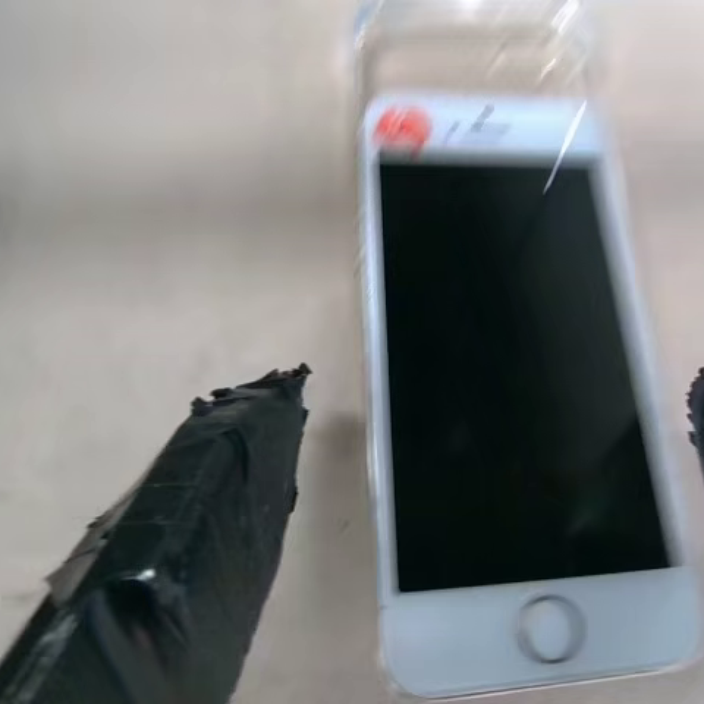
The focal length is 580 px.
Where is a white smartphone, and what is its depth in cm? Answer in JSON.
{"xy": [533, 571], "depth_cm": 10.6}
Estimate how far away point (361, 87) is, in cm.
14.2
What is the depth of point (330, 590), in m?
0.103
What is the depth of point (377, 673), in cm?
9.9
